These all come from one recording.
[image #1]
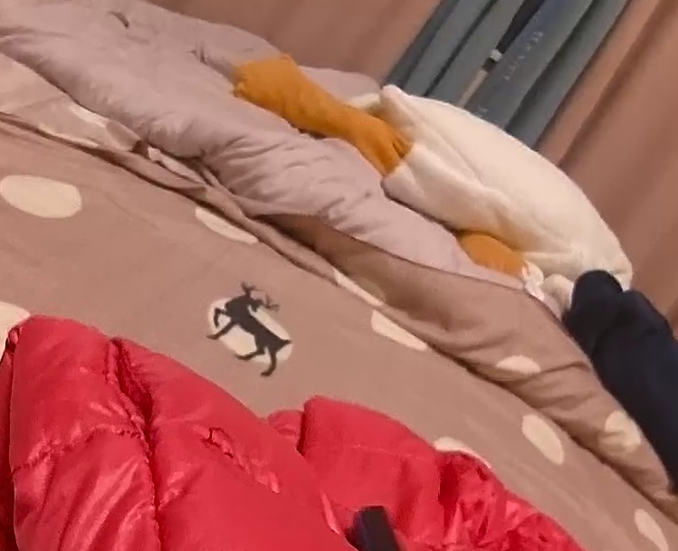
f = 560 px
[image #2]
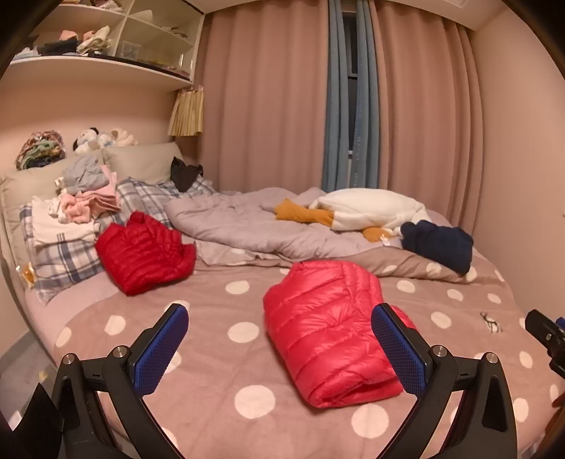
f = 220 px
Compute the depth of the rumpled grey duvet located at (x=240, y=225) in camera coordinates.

approx. 0.889 m

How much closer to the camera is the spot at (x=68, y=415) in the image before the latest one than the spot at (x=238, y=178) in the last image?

1.429 m

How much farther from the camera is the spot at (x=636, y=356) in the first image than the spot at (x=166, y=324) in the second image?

0.514 m

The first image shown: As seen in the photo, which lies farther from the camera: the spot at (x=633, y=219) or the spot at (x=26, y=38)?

the spot at (x=633, y=219)

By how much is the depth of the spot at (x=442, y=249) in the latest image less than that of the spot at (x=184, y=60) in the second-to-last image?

0.244 m

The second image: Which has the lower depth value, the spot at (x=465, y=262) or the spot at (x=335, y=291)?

the spot at (x=335, y=291)

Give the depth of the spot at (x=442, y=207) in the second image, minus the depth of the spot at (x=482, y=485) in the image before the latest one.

0.961 m

